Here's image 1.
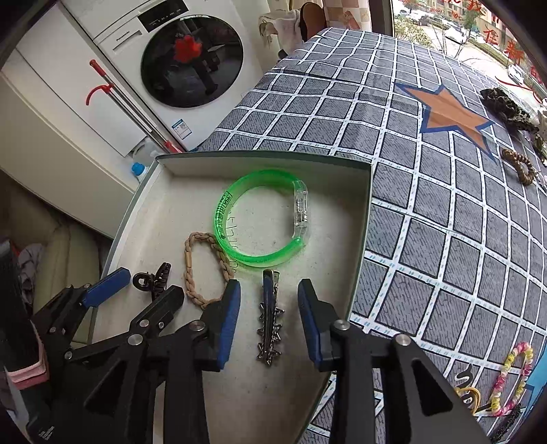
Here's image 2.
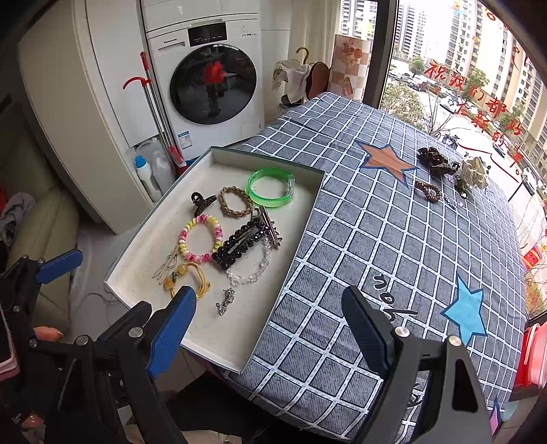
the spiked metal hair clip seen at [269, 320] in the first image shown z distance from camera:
126 millimeters.
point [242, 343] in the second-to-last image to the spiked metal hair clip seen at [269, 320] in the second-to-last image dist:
29 millimeters.
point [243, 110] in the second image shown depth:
1122 millimeters.
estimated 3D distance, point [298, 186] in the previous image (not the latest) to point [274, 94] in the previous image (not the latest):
175 millimeters.
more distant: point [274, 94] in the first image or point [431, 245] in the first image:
Point [274, 94] in the first image.
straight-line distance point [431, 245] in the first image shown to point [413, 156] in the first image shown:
84 millimeters.
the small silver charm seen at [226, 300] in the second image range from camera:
231 millimeters.
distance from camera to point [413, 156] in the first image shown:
147 millimeters.
